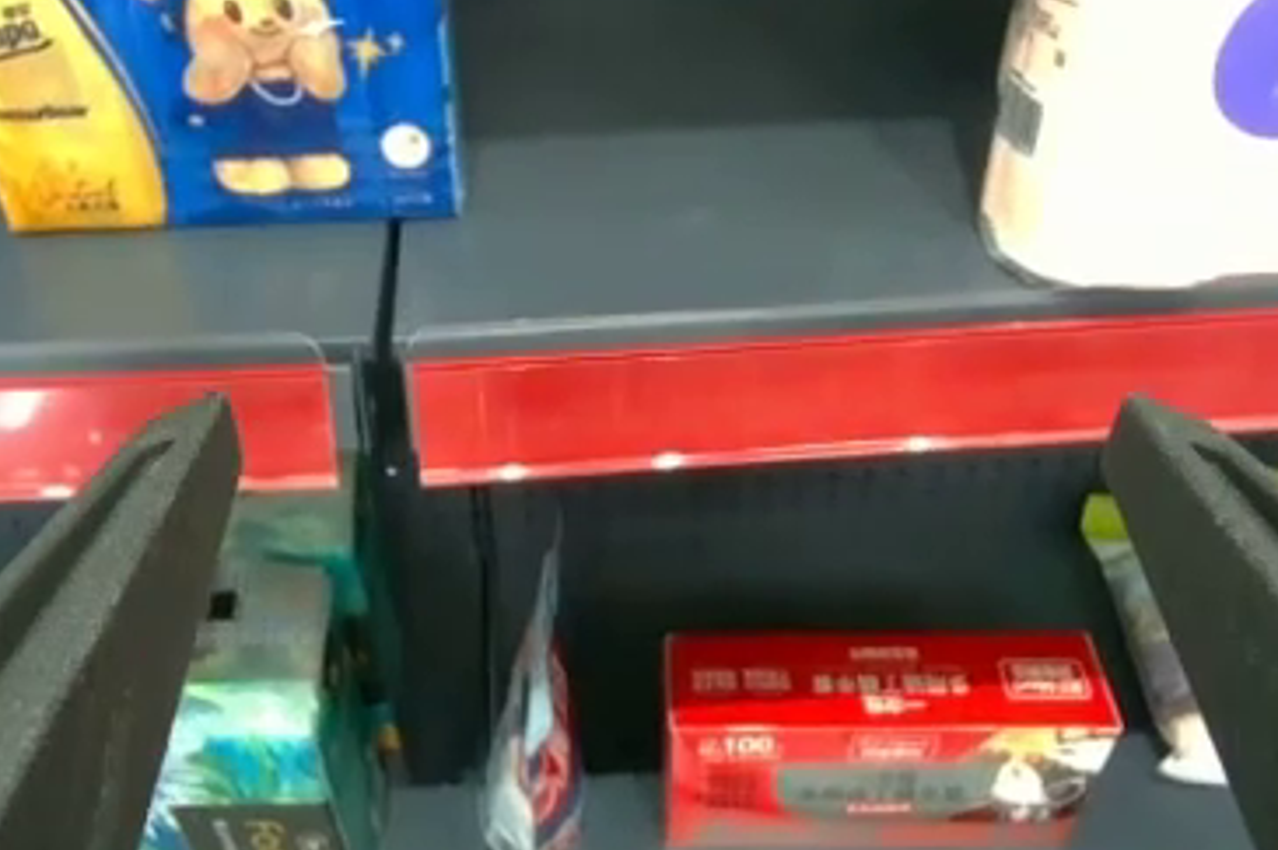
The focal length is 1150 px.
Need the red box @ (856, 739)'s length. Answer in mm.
232 millimetres

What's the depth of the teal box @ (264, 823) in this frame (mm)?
547 millimetres

